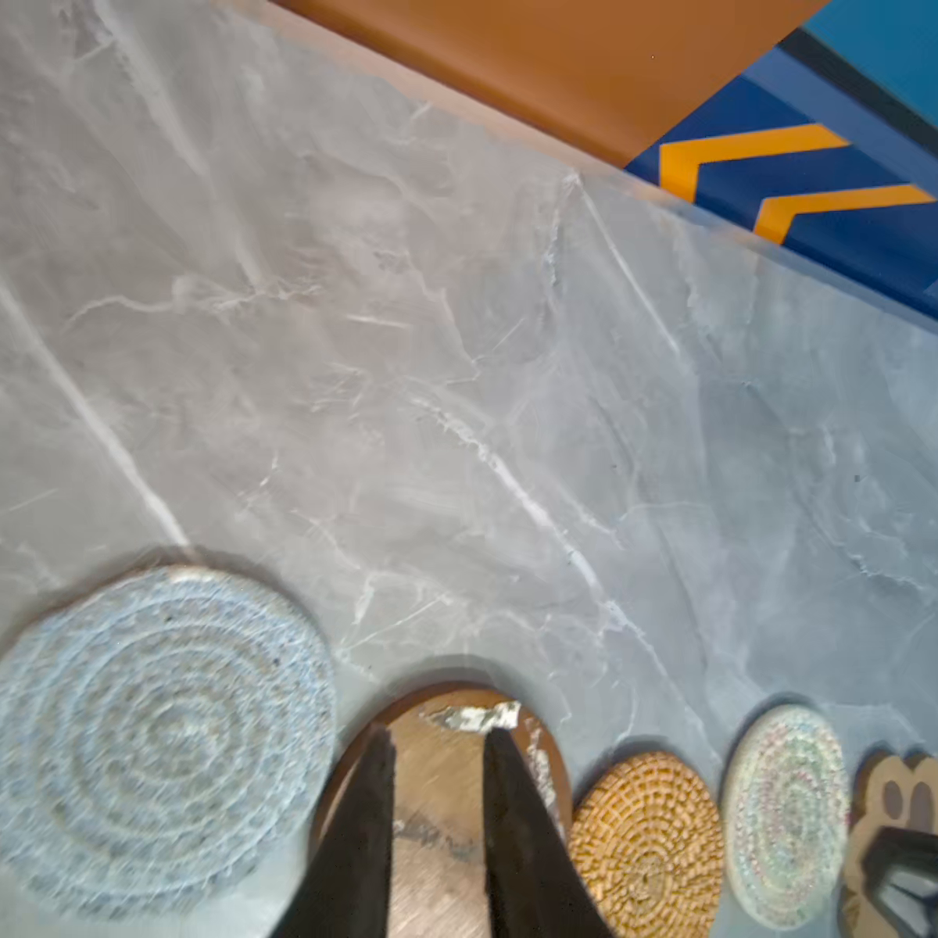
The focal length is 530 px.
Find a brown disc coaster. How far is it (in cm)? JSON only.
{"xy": [644, 838], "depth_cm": 24.7}
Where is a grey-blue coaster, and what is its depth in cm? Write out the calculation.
Pixel: (149, 747)
Opposite edges: (79, 602), (233, 883)
Size in pixels = sqrt((233 - 79)**2 + (883 - 602)**2) = 320 px
Actual size ~ 10.3 cm
Distance = focal length * actual size / size in pixels = 530 * 10.3 / 320 = 17.1 cm
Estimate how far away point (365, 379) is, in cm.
21.1
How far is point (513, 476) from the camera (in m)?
0.236
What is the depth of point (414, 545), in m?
0.215
